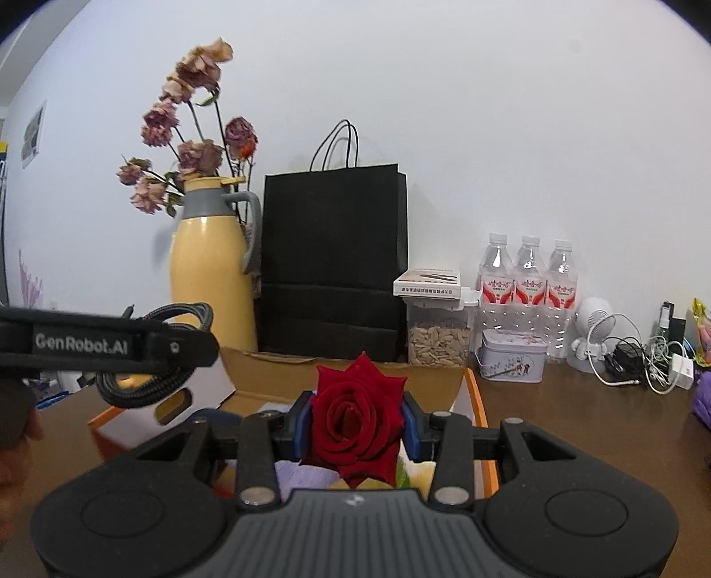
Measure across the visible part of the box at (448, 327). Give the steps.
Actual size ≈ 10.4 cm
Endpoints: (408, 330), (473, 326)
Apparent size = √((473 − 408)² + (330 − 326)²) = 65 px
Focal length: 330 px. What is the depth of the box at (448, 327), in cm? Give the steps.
Distance from the camera = focal length × actual size ÷ apparent size = 330 × 10.4 ÷ 65 = 52.8 cm
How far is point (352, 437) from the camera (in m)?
0.112
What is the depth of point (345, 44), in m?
0.520
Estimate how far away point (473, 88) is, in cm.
48.6
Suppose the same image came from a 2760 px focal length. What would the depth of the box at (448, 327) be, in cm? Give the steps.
Distance from the camera = focal length × actual size ÷ apparent size = 2760 × 10.4 ÷ 65 = 441.6 cm
